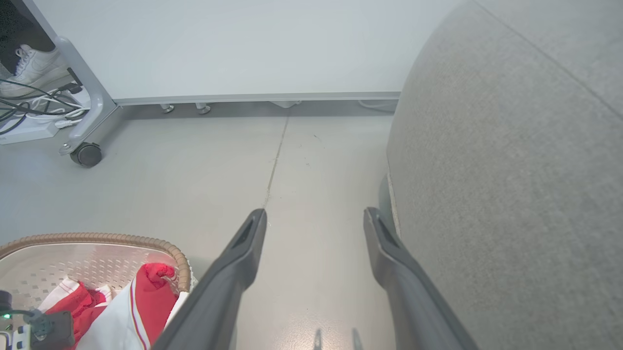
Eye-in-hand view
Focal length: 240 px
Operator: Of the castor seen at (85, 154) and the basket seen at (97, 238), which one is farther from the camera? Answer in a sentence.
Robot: The castor lies farther out.
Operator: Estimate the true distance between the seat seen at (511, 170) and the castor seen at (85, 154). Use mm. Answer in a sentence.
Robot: I'd say 776 millimetres.
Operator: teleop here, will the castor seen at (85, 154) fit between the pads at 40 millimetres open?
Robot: No.
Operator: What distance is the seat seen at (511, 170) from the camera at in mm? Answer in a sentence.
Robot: It's 123 millimetres away.
